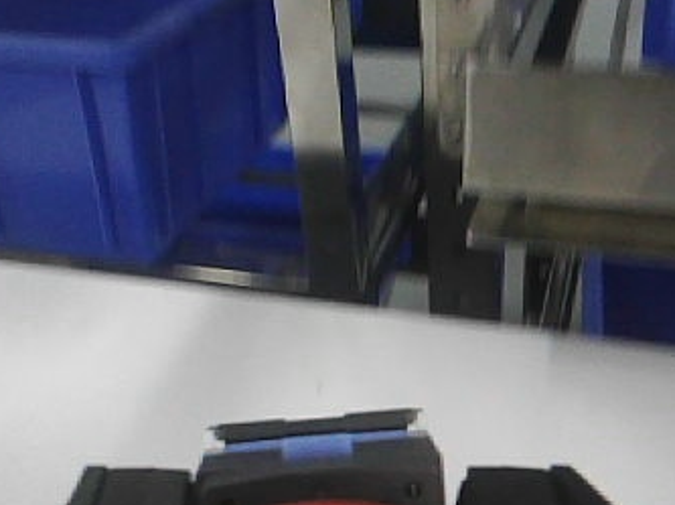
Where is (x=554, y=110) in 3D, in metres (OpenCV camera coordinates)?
(0.107, -0.070, 0.499)

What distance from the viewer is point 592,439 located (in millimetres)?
538

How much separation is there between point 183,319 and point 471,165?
222mm

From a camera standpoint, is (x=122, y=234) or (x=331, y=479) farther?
(x=122, y=234)

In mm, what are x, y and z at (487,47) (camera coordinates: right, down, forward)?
(76, -105, 518)

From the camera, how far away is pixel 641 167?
0.502 m

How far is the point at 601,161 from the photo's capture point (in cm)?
50.6

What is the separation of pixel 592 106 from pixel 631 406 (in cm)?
17.1

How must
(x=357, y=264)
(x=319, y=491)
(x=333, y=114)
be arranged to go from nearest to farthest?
(x=319, y=491) < (x=333, y=114) < (x=357, y=264)

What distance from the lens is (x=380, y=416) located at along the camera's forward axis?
0.460ft

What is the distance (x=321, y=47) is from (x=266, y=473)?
0.528 meters

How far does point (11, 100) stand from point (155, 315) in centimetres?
20.4

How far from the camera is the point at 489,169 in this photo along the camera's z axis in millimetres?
526

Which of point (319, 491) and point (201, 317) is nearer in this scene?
point (319, 491)

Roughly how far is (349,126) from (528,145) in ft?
0.623

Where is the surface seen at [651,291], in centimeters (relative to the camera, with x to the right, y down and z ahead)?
(34.3, 4.2, 110.4)

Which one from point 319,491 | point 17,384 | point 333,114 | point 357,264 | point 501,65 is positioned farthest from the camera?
point 357,264

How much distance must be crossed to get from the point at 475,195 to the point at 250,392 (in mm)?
224

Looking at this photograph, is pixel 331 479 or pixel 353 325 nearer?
pixel 331 479

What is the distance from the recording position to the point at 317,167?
689 mm

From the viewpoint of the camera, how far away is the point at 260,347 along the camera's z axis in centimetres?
61.6

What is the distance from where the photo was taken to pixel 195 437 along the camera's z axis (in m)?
0.562

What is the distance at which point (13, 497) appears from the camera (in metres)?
0.542
